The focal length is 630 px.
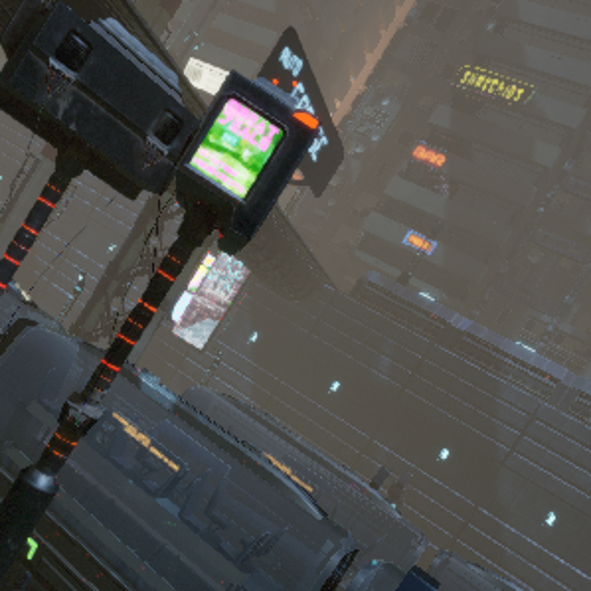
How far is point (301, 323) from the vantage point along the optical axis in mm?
36623

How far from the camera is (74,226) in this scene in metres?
43.1

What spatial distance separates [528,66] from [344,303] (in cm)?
2381

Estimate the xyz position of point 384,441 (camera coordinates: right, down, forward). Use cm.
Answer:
(453, 787, 3379)

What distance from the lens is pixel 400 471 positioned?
3297cm

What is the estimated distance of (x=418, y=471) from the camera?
3274cm

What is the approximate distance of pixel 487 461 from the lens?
32.3 m

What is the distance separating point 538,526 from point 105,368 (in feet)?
94.3

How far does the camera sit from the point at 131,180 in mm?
9974

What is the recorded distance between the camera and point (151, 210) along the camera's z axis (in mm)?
25411

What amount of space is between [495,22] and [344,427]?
3558 cm

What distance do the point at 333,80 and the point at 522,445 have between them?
1885 inches

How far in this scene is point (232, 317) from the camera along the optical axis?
3808cm

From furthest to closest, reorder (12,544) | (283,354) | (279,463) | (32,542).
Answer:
(283,354)
(279,463)
(32,542)
(12,544)

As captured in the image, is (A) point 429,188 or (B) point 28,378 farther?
(A) point 429,188

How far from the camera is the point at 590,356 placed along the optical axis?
1778 inches

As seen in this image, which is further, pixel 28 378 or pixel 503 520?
pixel 503 520

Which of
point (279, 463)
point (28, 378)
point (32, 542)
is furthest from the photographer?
point (279, 463)

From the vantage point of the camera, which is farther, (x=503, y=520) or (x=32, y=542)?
(x=503, y=520)

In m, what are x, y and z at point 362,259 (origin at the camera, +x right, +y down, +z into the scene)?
(4.54, -2.36, 46.98)

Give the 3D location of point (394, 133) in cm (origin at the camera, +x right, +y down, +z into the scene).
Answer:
(736, -1246, 5243)

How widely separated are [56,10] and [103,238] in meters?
35.6

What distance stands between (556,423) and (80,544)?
26670 mm
